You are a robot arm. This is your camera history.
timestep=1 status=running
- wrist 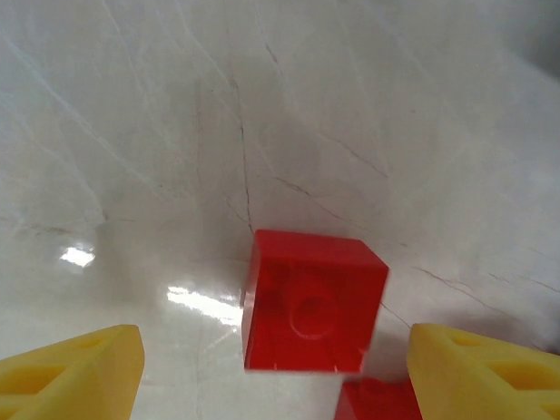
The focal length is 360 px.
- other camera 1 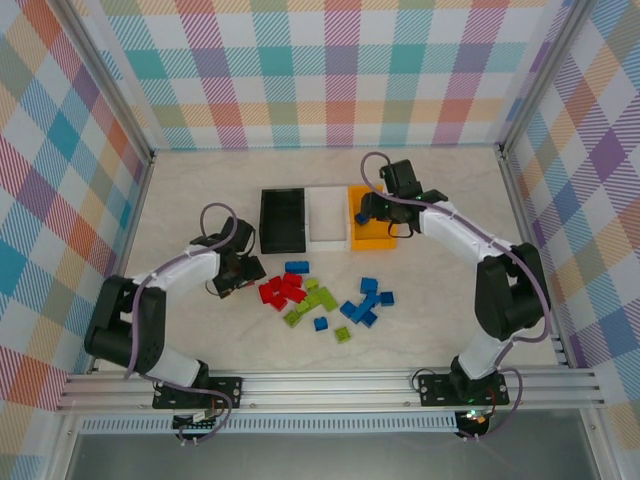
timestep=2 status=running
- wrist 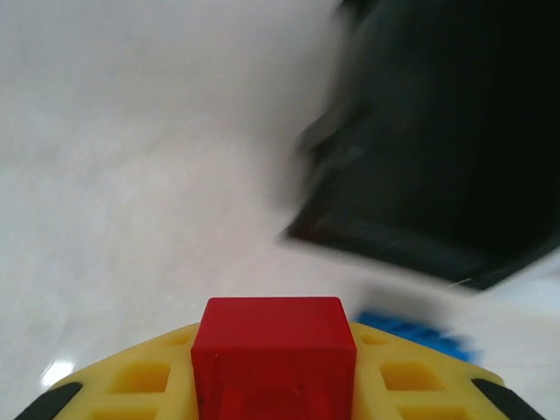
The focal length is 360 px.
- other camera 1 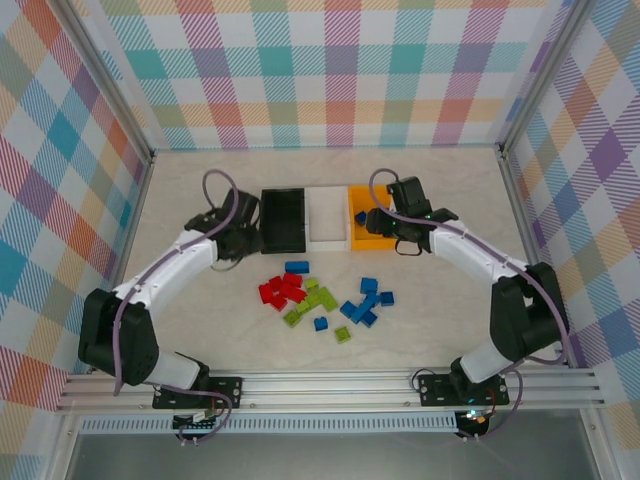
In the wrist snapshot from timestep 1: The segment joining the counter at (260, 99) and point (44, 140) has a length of 56 mm.
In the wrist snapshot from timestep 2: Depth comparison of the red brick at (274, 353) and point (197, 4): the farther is point (197, 4).
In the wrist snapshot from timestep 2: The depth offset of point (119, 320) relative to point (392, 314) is -34 mm.
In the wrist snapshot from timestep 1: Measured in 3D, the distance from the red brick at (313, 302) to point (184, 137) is 54 mm.
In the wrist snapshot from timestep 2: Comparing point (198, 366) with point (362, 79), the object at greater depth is point (362, 79).
